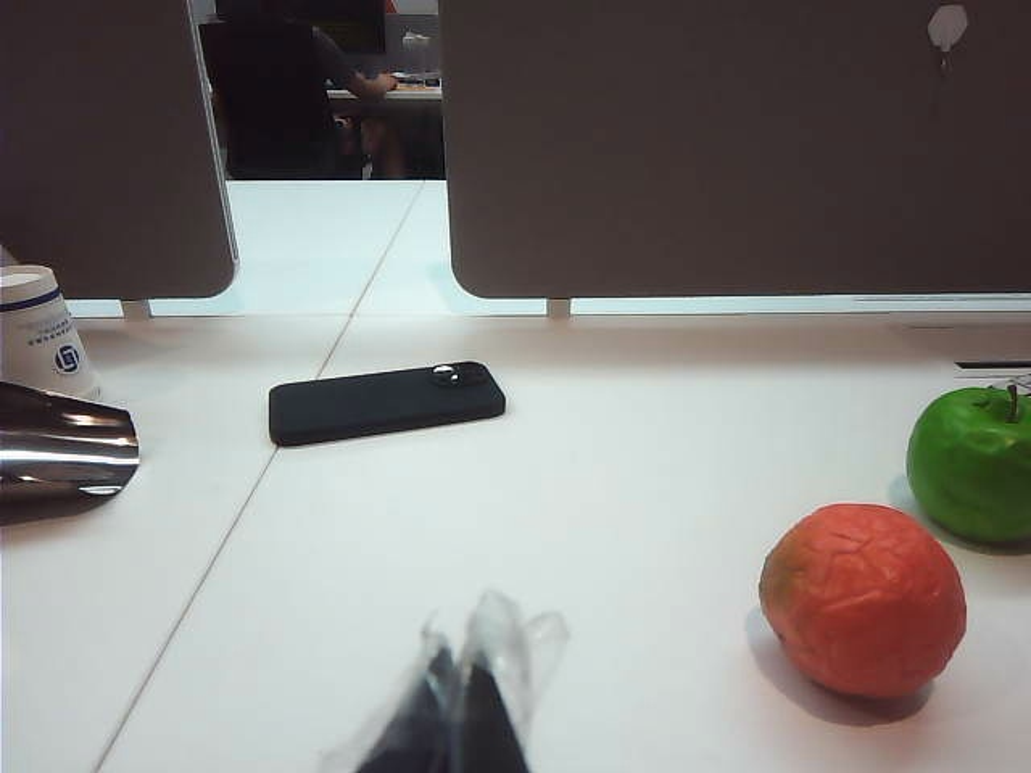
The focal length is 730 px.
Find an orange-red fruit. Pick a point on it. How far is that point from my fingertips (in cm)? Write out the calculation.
Where the fingertips would meet: at (457, 681), depth ≈ 9.5 cm
Orange-red fruit: at (865, 601), depth ≈ 26.7 cm
Ahead = object depth - fingertip depth = 26.7 - 9.5 = 17.2 cm
Right of the fingertips ≈ 13.2 cm
Down from the fingertips ≈ 4.0 cm
Total distance = sqrt(ahead^2 + right^2 + down^2) = sqrt(17.2^2 + 13.2^2 + 4.0^2) = 22.0 cm
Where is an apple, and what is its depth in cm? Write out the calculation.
Position in the image: (970, 461)
Edge pixels: (968, 387), (968, 541)
Apparent size = 541 - 387 = 154 px
Physical size ≈ 8.2 cm
Depth = focal length * physical size / apparent size = 730 * 8.2 / 154 = 38.9 cm
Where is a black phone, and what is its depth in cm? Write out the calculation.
Position in the image: (389, 401)
Edge pixels: (269, 418), (499, 389)
Apparent size = sqrt((499 - 269)^2 + (418 - 389)^2) = 232 px
Physical size ≈ 16.1 cm
Depth = focal length * physical size / apparent size = 730 * 16.1 / 232 = 50.7 cm
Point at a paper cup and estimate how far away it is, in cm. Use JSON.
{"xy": [41, 334], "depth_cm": 50.2}
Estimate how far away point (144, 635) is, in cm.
33.4
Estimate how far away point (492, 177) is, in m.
0.63
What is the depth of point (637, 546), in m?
0.39
